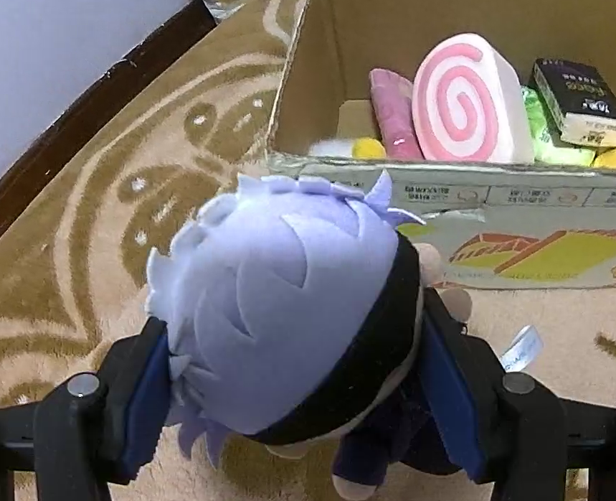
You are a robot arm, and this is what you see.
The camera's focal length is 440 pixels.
<question>How far away does the pink roll seen at x=393, y=110 sit from the point where this was shot?</question>
<answer>Approximately 9.4 in</answer>
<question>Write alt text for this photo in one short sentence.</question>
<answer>A robot gripper holds a lavender-haired plush doll over a patterned brown rug, beside an open cardboard box of assorted items.</answer>
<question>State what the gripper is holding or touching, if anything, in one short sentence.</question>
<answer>The gripper is holding a plush doll with pale lavender hair by its head.</answer>
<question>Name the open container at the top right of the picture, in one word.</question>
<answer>Box</answer>
<question>Between the point at x=4, y=153 and the open cardboard box seen at x=522, y=211, which is nearer the lens?</question>
<answer>The open cardboard box seen at x=522, y=211</answer>
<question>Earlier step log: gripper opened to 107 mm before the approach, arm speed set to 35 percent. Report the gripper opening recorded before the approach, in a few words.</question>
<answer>107 mm</answer>
<question>4 in — is the black packet seen at x=579, y=103 closer than that to the camera? (yes/no)</question>
<answer>No</answer>
